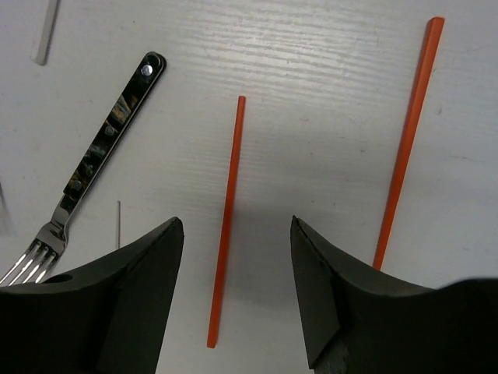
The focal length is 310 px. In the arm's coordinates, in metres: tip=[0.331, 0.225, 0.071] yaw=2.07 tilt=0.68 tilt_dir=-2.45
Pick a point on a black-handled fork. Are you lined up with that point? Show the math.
Black-handled fork: pixel (45, 249)
Going straight down, the gripper lands at: (252, 197)
Offset right in the picture ≈ -0.164 m
Offset up in the picture ≈ -0.050 m
Picture right, in the arm's axes = (cos(yaw), sin(yaw)) = (cos(2.07), sin(2.07)) = (-0.479, 0.878)
Picture up, in the arm's axes = (-sin(yaw), cos(yaw)) = (-0.878, -0.479)
Move = offset right × picture right + offset up × picture up = -0.164 × (-0.479, 0.878) + (-0.050) × (-0.878, -0.479) = (0.122, -0.120) m
Target = tip + move = (0.331, 0.225) + (0.122, -0.120) = (0.453, 0.105) m
Distance to move = √(0.122² + (-0.120)²) = 0.171 m
Lined up (within 0.02 m)? 0.171 ≥ 0.02, so no
